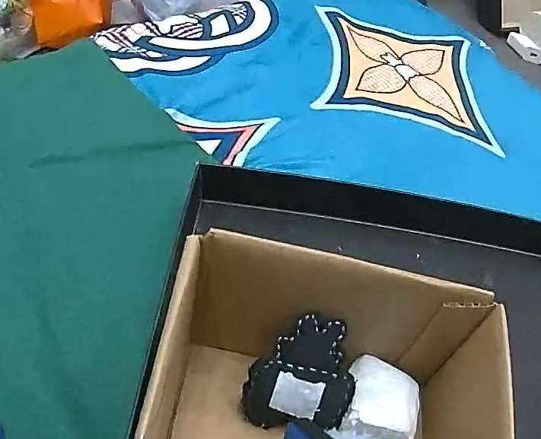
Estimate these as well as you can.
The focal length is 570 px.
- Give me the range from the camera to point <13, 306>. (in centimeters) Number only.
= 31.3
- I'm trying to tell which is farther from the camera, point <11, 427> or point <442, 30>.
= point <442, 30>
- how far between point <16, 432> and point <442, 30>
(in centimeters) Number only.
= 56.5
- what is distance of point <522, 223> to the camera
(in centimeters) Number only.
= 37.3
- Could you estimate how much farther point <423, 31> is from the camera than point <16, 432>, in centimeters? Number only.
= 31.8
